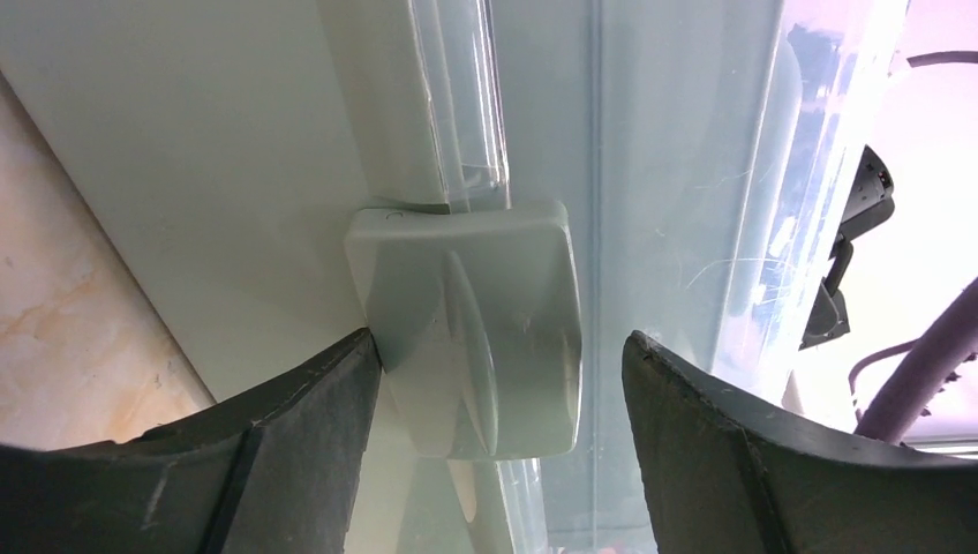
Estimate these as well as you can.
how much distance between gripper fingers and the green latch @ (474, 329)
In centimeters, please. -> roughly 2.0cm
